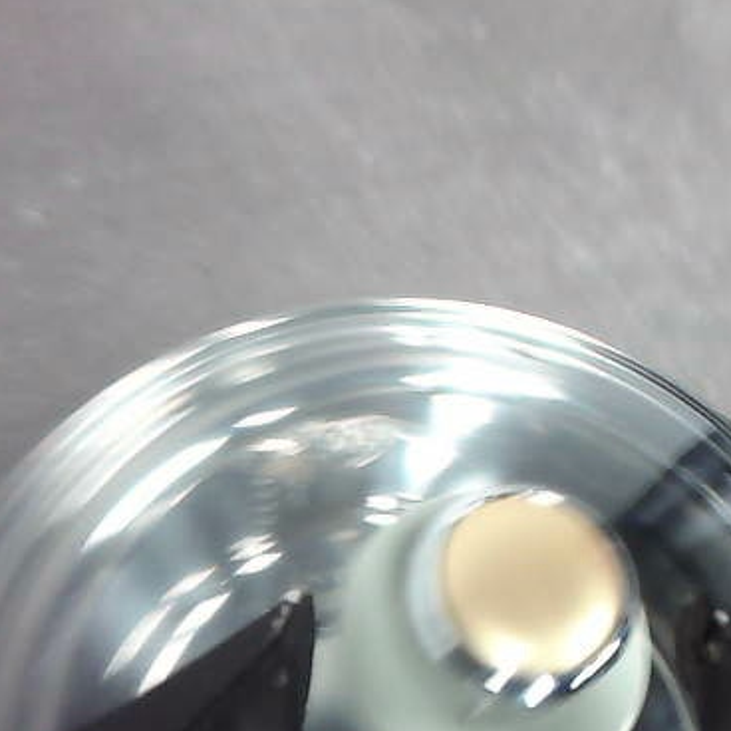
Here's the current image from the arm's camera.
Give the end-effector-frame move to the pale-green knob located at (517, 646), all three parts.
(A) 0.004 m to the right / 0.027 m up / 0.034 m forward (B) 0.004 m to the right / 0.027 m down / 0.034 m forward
B
